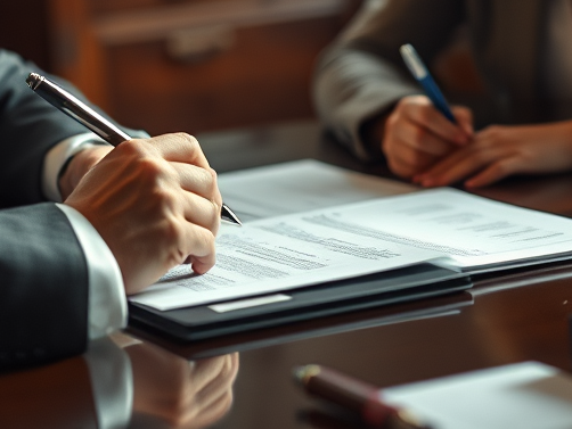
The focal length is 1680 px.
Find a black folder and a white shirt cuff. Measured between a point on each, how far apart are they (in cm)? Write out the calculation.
Black folder: pixel (312, 328), depth ≈ 117.6 cm
White shirt cuff: pixel (99, 278), depth ≈ 116.7 cm
Offset across the image ≈ 15.2 cm
Depth offset = 117.6 − 116.7 = 0.9 cm
Straight-line distance = √(offset across the image² + depth offset²) = √(15.2² + 0.9²) = 15.2 cm
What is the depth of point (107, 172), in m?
1.274
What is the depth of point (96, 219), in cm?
123.7
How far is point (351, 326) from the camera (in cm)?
117.6
